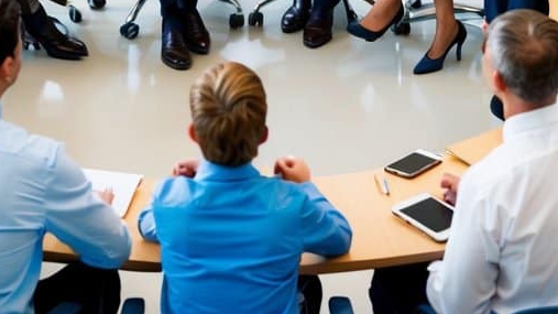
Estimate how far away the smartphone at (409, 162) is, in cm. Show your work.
Opposite edges: (383, 169), (442, 158)
Real size parallel to the image plane ≈ 15.7 cm
Size in pixels = √((442 − 383)² + (169 − 158)²) = 60 px
Focal length ≈ 1540 px
Depth = focal length × real size ÷ size in pixels = 1540 × 15.7 ÷ 60 = 403.0 cm
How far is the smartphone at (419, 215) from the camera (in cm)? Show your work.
Opposite edges: (395, 206), (447, 240)
Real size parallel to the image plane ≈ 15.7 cm
Size in pixels = √((447 − 395)² + (240 − 206)²) = 62 px
Depth = focal length × real size ÷ size in pixels = 1540 × 15.7 ÷ 62 = 390.0 cm
